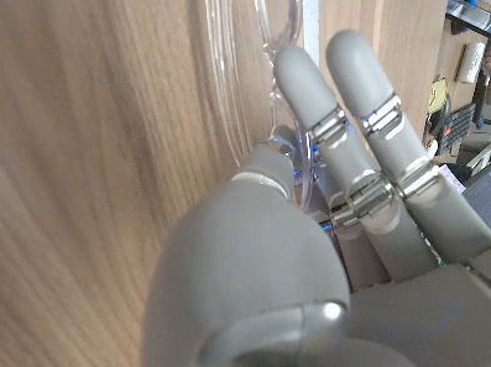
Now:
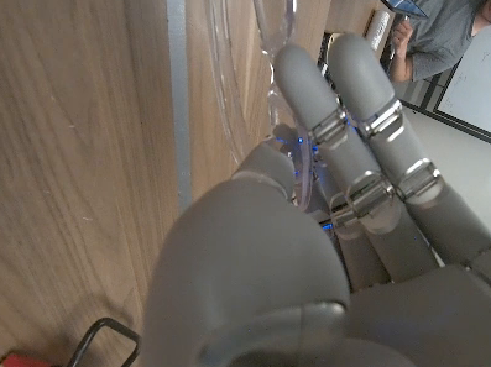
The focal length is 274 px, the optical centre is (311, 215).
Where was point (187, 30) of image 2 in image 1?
hidden
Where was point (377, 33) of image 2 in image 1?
[473, 66]
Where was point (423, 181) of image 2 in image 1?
moved
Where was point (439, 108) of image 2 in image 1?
out of view
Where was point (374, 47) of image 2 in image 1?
[470, 79]
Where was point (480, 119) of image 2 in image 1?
out of view
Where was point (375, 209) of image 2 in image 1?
moved
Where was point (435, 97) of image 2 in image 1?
out of view
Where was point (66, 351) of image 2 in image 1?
out of view
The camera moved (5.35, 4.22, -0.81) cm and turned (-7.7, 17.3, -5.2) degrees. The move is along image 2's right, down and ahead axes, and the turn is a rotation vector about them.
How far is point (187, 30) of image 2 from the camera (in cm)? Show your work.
In image 1: hidden, so can't triangulate
Estimated depth: about 25.3 cm
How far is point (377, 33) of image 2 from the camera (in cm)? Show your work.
In image 1: (473, 66)
Lens distortion: small, but non-square pixels can throw off triangulation
Estimated depth: about 88.0 cm
